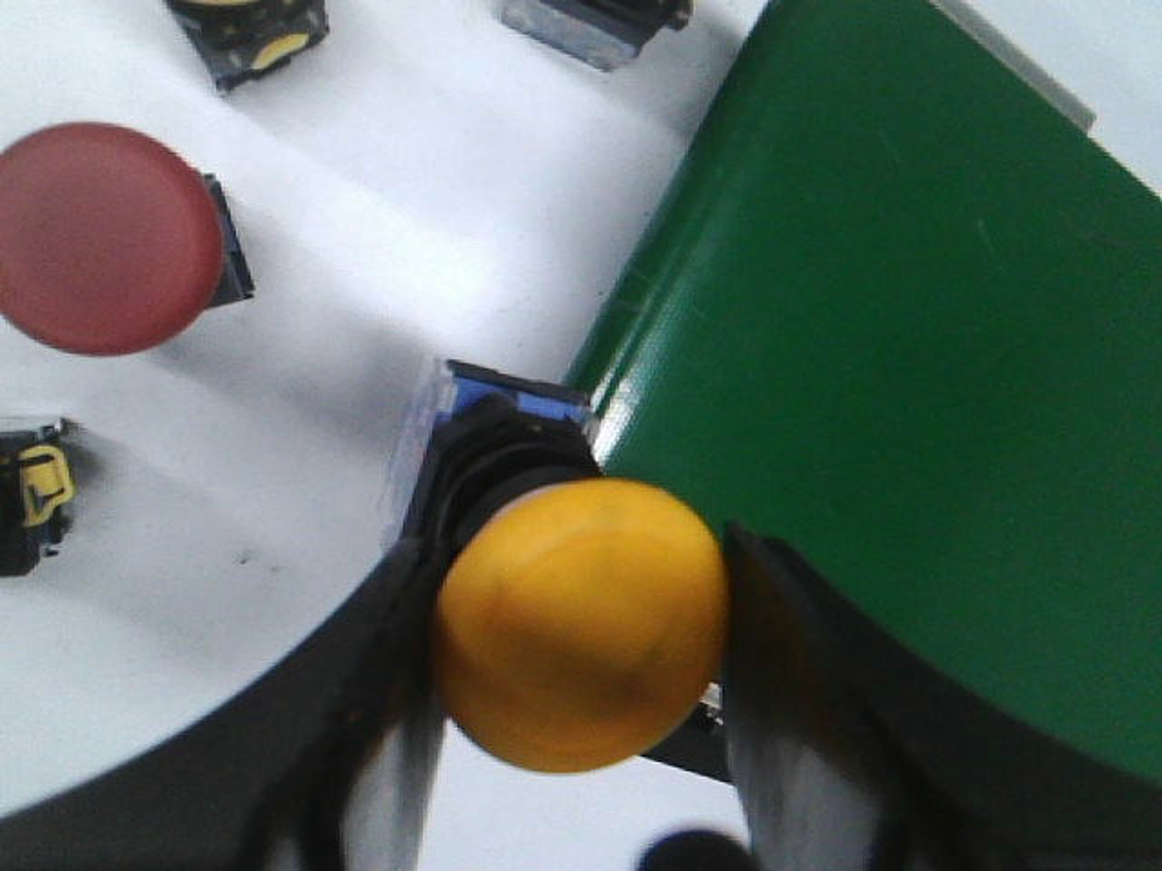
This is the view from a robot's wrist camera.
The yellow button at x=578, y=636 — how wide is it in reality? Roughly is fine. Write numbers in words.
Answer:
thirty-seven millimetres
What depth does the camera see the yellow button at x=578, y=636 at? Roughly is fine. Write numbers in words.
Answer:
one hundred seven millimetres
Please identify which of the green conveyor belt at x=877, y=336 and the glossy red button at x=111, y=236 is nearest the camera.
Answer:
the glossy red button
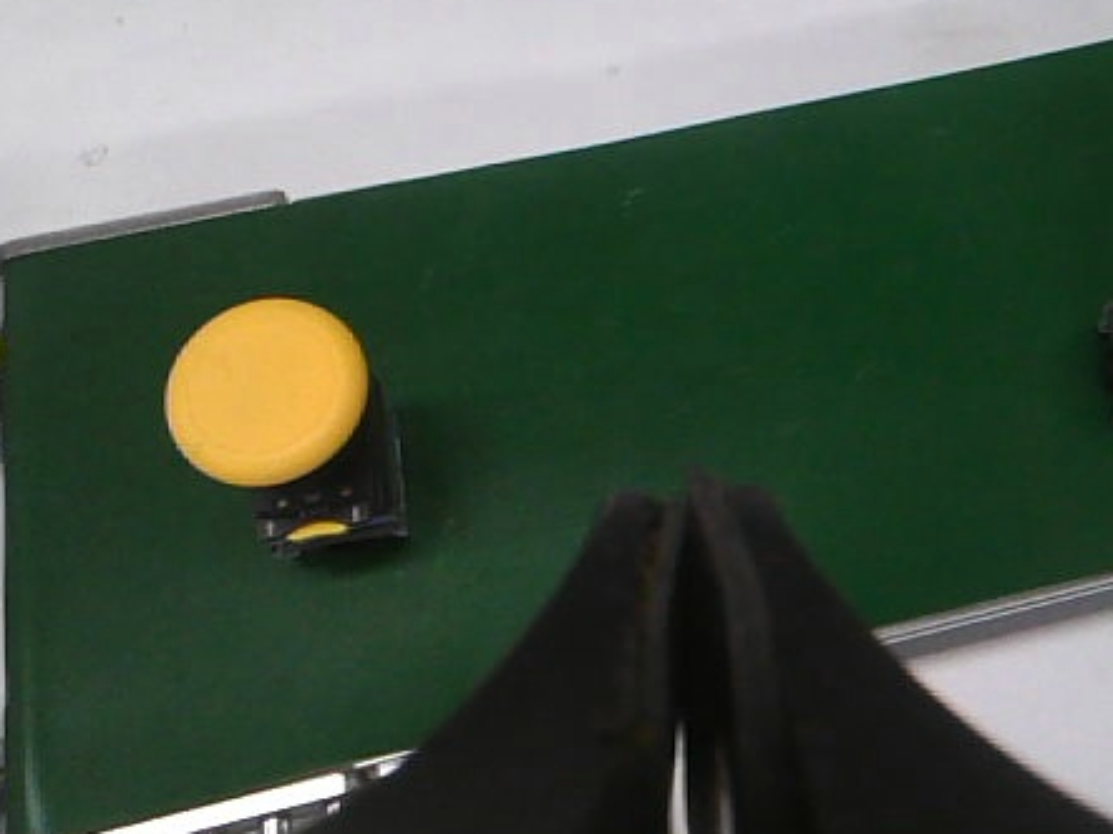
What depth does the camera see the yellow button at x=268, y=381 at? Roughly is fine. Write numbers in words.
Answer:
two hundred fifty-six millimetres
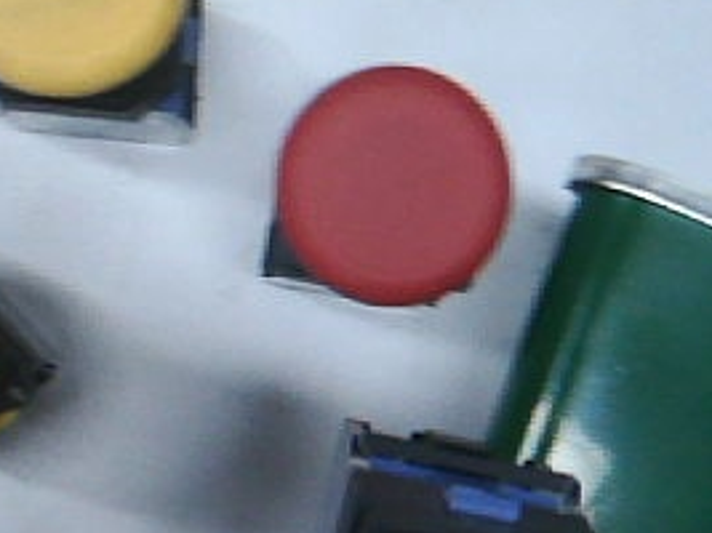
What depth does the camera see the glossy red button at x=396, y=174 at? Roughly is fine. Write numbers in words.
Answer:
two hundred six millimetres
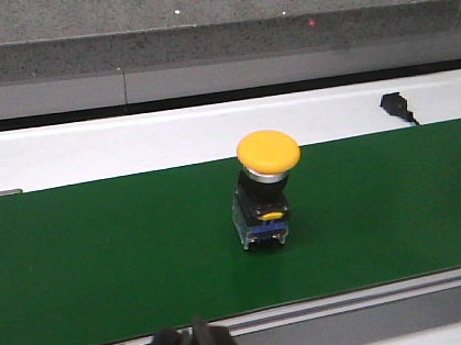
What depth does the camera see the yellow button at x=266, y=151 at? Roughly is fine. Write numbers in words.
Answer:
three hundred twelve millimetres
